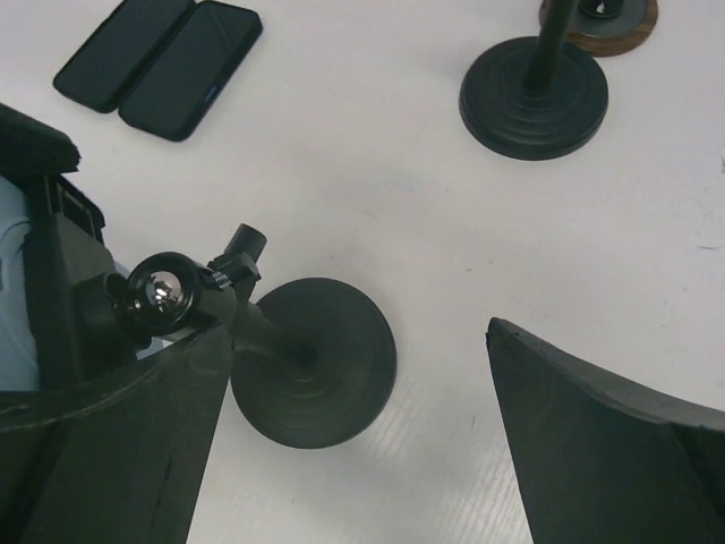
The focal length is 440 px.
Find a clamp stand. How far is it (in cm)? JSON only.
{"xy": [535, 95], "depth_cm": 33.2}
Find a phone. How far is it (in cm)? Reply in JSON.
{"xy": [177, 90], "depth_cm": 39.0}
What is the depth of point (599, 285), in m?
0.29
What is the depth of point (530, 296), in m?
0.30
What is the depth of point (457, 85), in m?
0.36
